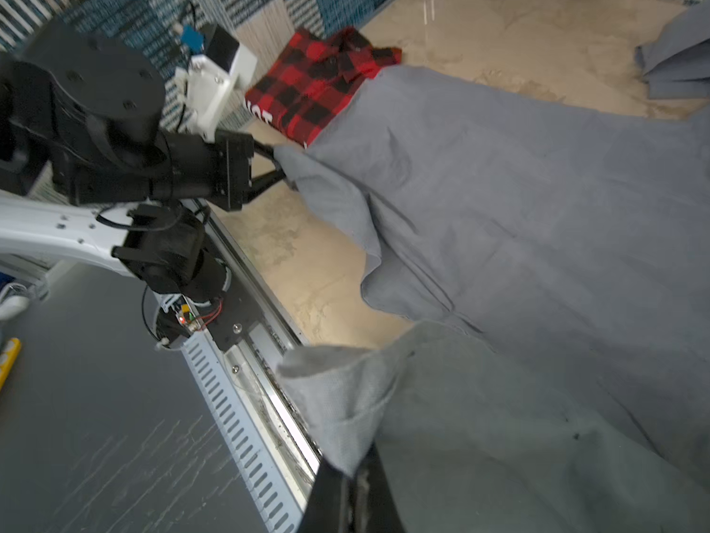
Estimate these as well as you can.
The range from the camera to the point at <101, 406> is 439 millimeters.
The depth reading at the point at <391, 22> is 633 millimeters.
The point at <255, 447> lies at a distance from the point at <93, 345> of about 322 millimeters.
